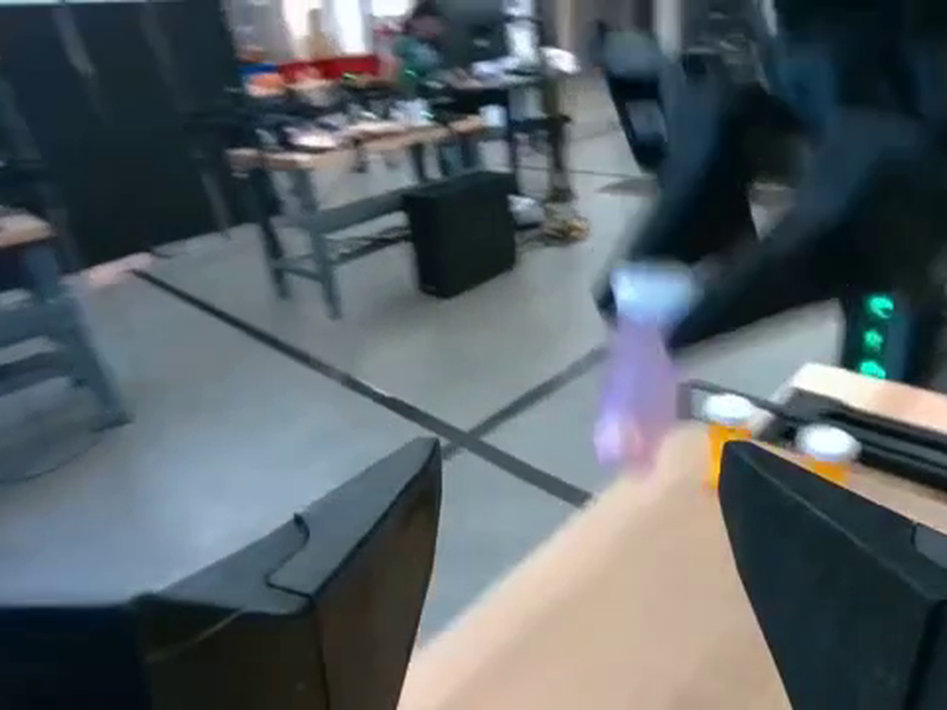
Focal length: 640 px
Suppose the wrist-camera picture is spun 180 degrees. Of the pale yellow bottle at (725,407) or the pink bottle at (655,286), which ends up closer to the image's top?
the pale yellow bottle
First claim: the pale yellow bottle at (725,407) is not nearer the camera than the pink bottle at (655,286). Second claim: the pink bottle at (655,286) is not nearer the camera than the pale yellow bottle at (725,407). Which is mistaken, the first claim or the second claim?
the second claim
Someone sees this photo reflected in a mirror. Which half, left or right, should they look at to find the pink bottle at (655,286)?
left
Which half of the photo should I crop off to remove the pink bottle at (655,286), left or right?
right
